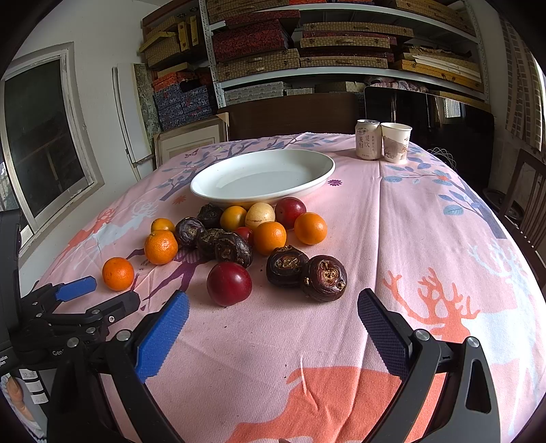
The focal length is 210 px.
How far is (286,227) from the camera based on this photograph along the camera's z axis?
0.26 meters

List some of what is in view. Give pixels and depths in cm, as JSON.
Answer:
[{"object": "empty white oval plate", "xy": [263, 177], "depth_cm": 39.5}]

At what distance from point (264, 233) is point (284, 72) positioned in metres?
1.24

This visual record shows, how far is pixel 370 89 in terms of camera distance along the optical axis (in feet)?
2.82

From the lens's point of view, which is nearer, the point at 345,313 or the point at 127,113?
the point at 345,313

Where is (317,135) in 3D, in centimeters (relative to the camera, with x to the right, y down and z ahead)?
(14.2, -32.1, 63.5)

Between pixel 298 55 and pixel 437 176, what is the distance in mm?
1118

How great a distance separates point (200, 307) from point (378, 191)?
30.2 centimetres

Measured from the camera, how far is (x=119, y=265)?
0.670 ft

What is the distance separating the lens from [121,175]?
117.2cm

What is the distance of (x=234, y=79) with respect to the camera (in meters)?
1.06

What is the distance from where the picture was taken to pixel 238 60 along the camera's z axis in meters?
0.97

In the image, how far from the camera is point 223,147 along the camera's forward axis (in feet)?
2.19

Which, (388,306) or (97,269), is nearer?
(388,306)

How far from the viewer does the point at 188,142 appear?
4.271 ft

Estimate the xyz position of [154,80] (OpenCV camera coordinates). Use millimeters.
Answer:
(-990, -1250, 1171)

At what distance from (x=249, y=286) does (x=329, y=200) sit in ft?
0.62

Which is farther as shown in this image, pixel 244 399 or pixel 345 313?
pixel 345 313
